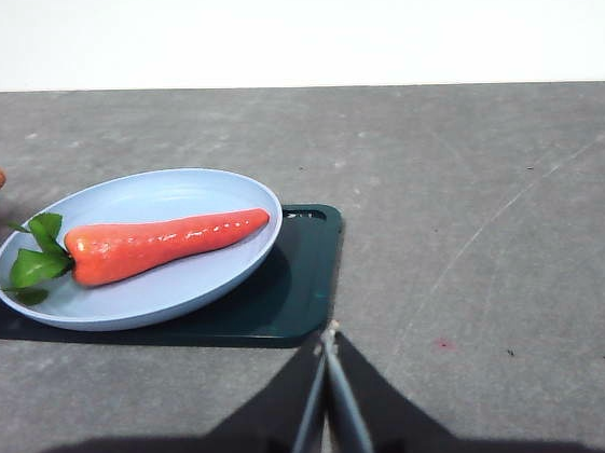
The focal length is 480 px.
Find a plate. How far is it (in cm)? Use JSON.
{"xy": [178, 288], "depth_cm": 33.4}
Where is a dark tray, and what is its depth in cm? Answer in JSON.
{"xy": [280, 304], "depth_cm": 32.0}
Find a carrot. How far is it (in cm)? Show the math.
Pixel: (108, 254)
Edge pixels: (72, 257), (237, 240)
Apparent span = √((237 − 72)² + (257 − 240)²) = 166 px
Real span ≈ 11.0 cm
Distance = focal length × real span / apparent span = 480 × 11.0 / 166 = 31.8 cm
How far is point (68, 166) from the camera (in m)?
0.540
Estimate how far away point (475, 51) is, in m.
0.681
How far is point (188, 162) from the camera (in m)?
0.532
